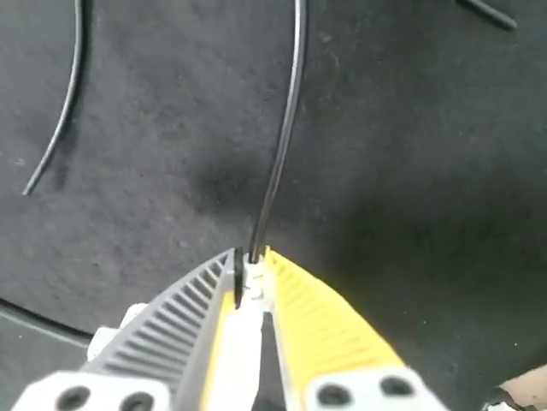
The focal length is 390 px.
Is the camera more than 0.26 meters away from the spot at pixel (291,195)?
no

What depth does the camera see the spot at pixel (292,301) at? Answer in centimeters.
about 10.9 centimeters

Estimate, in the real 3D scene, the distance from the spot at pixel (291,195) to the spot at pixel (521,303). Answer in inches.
about 5.5 inches

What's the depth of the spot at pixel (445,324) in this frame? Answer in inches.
about 8.4 inches

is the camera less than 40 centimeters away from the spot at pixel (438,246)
yes

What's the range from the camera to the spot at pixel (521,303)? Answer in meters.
about 0.207 meters

